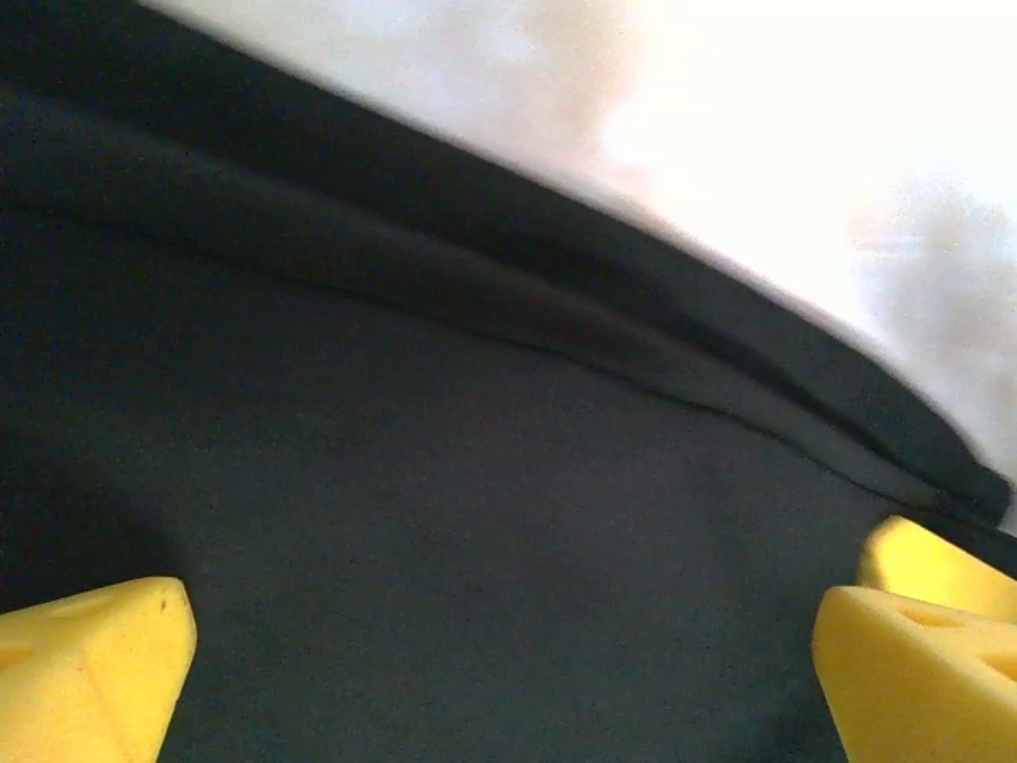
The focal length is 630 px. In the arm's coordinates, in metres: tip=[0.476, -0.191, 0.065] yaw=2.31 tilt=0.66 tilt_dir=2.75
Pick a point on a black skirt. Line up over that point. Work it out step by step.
Black skirt: pixel (477, 525)
Spot straight below the gripper: (391, 526)
Offset right in the image ≈ 0.019 m
Offset up in the image ≈ -0.004 m
Image right, in the arm's axes = (cos(yaw), sin(yaw)) = (cos(2.31), sin(2.31)) = (-0.674, 0.739)
Image up, in the arm's axes = (-sin(yaw), cos(yaw)) = (-0.739, -0.674)
Move = offset right · image right + offset up · image up = 0.019 · (-0.674, 0.739) + (-0.004) · (-0.739, -0.674) = (-0.010, 0.017) m
New position = tip + move = (0.476, -0.191) + (-0.010, 0.017) = (0.466, -0.174) m
Distance to move = √((-0.010)² + 0.017²) = 0.01972 m
Lined up to begin with (within 0.02 m)? 0.01972 < 0.02, so yes
